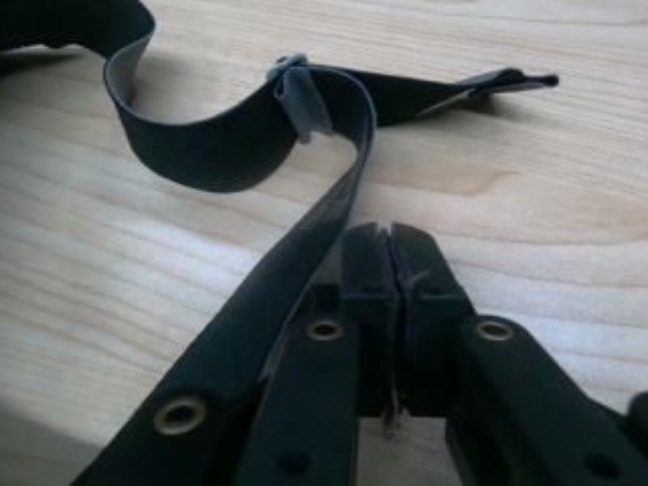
please estimate depth for the spot at (391, 171)
[meters] Tell me briefly. -> Close to 0.135m.
Are the camera and the spot at (632, 163) separated by more than 0.3m? Return a boolean. -> False
Is the spot at (276, 288) nearer than 0.034m to the camera or not? Return a boolean. -> False
Please report the distance between the lens and the spot at (343, 197). [meters] Tell me briefly. -> I'd say 0.102m.
Could you work out the distance between the spot at (25, 221) and the spot at (391, 171) in meters? Tell me briefly. -> Straight line: 0.107m.
Estimate the depth separation of the spot at (401, 428) relative to the spot at (642, 408). [meters] Tell me briefly. -> Roughly 0.037m farther from the camera.
